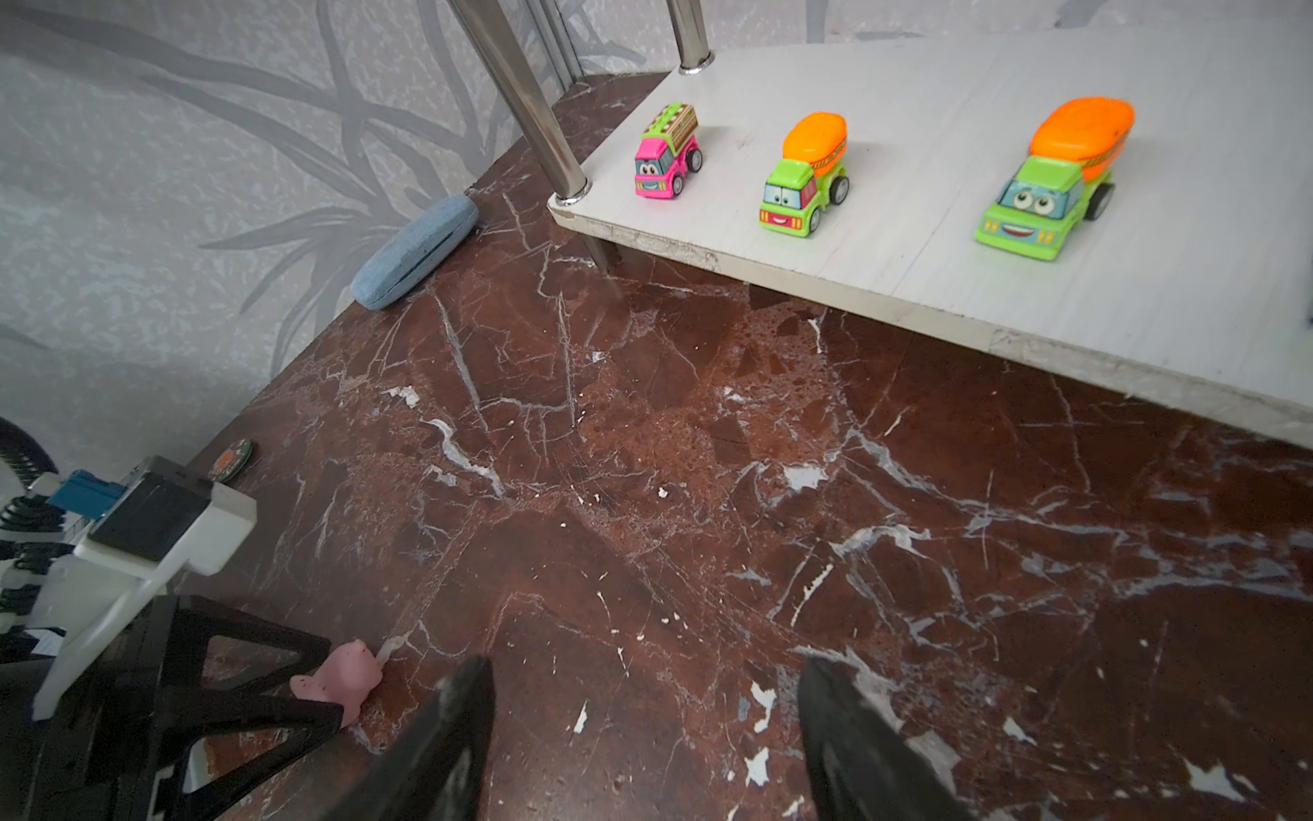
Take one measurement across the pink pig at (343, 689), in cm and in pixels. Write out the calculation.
Physical span ≈ 3.4 cm
Edge pixels: (325, 661), (358, 713)
Span in pixels = √((358 − 325)² + (713 − 661)²) = 62 px
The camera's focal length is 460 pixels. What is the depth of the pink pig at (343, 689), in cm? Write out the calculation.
Distance from the camera = focal length × physical span / span in pixels = 460 × 3.4 / 62 = 25.2 cm
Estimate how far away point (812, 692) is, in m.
0.086
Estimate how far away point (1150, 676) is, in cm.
16.3
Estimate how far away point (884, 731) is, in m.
0.071
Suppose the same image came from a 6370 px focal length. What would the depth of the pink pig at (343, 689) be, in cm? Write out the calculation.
Distance from the camera = focal length × physical span / span in pixels = 6370 × 3.4 / 62 = 349.3 cm
